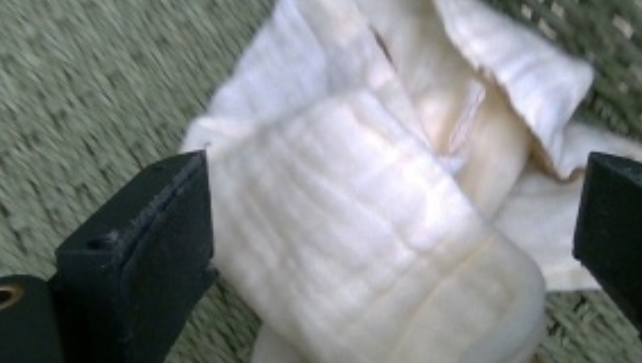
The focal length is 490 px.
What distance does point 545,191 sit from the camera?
138 mm

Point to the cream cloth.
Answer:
(382, 218)

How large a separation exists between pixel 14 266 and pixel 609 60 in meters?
0.191

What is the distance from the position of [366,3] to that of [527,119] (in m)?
0.060

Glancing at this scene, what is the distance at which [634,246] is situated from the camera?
81 mm

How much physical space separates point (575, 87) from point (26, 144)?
0.175 meters

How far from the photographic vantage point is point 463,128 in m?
0.138

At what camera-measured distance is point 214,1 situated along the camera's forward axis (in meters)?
0.173

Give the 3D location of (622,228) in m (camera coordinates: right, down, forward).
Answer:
(0.053, 0.008, 0.083)

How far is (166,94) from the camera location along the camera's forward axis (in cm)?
16.8

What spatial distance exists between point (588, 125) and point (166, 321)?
0.444ft

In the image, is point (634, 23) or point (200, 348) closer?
point (634, 23)

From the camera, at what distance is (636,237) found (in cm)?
8.0

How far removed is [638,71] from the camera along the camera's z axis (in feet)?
0.425

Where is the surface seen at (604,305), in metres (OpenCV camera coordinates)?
(0.085, 0.037, 0.144)

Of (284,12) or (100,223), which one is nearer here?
(100,223)

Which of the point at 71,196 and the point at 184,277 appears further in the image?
the point at 71,196

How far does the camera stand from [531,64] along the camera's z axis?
13.6cm
